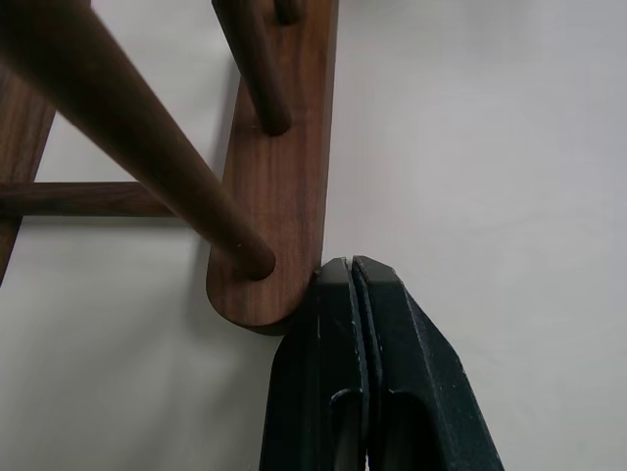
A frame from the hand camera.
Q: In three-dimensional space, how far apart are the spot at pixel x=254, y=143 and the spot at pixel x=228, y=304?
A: 1.7 in
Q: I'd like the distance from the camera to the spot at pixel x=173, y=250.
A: 4.2 in
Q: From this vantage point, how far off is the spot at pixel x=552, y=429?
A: 3.3 in
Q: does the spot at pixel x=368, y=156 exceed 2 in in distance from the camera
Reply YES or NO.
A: YES
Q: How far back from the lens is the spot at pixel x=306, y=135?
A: 4.0 in
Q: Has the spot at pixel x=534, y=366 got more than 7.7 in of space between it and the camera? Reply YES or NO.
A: NO
